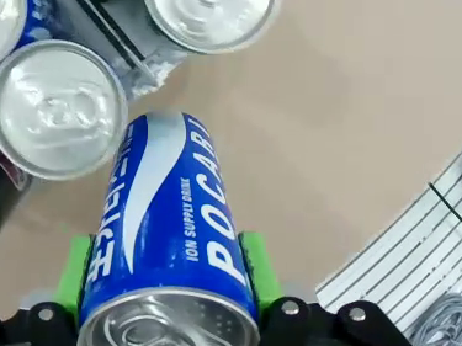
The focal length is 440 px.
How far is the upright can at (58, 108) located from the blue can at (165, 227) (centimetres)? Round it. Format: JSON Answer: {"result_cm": 7}
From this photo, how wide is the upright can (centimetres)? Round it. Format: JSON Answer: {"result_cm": 5}
